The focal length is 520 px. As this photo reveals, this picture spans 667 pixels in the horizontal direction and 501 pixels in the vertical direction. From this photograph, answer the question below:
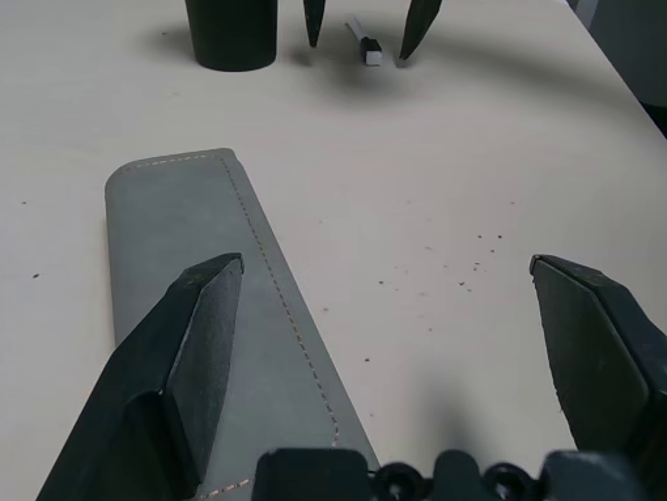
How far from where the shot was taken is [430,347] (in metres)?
0.177

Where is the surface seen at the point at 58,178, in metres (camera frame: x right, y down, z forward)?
(-0.134, -0.035, 0.253)

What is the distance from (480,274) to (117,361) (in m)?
0.156

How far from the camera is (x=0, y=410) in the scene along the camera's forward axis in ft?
0.511

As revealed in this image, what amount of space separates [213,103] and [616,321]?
28.8 cm

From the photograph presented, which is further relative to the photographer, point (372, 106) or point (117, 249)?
point (372, 106)

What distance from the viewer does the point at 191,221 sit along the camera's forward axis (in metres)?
0.186

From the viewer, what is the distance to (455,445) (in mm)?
149

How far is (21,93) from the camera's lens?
328 mm

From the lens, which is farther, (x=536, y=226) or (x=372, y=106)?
(x=372, y=106)

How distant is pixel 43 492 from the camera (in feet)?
0.213

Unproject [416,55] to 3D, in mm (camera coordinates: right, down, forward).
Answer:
(67, -157, 406)

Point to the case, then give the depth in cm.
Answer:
[275, 368], 13.9 cm

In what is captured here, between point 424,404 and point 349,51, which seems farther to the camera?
point 349,51

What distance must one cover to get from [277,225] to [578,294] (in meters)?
0.150

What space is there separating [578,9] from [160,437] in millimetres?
1494

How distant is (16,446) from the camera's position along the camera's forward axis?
14.7 cm

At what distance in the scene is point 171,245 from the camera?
0.176 meters
